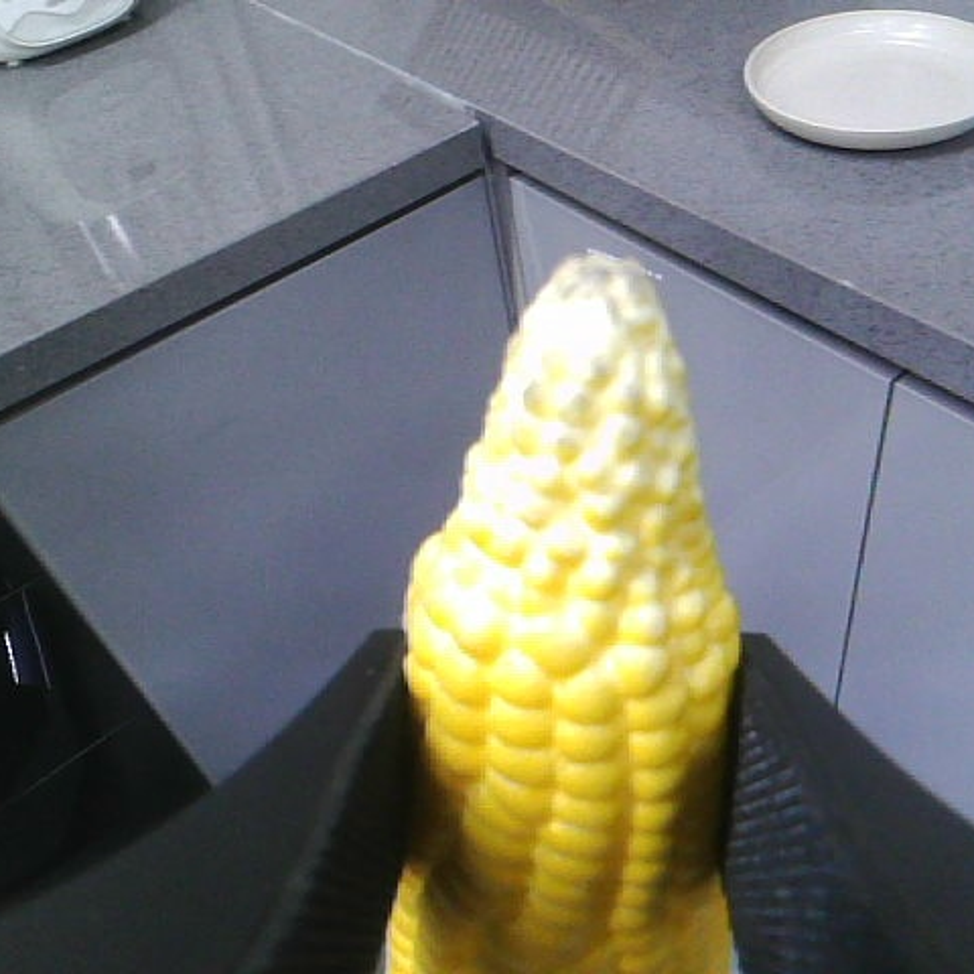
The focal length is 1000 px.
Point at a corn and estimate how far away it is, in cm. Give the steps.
Location: (571, 623)
Endpoints: (407, 612), (737, 621)
Size in pixels = √((737 - 407)² + (621 - 612)²) = 330 px
True size ≈ 3.6 cm
Depth = focal length · true size / size in pixels = 1000 · 3.6 / 330 = 10.9 cm
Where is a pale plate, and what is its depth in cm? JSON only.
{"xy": [861, 80], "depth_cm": 79.3}
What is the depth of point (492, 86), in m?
0.87
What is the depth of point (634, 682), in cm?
10.0
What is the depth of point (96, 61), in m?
0.99
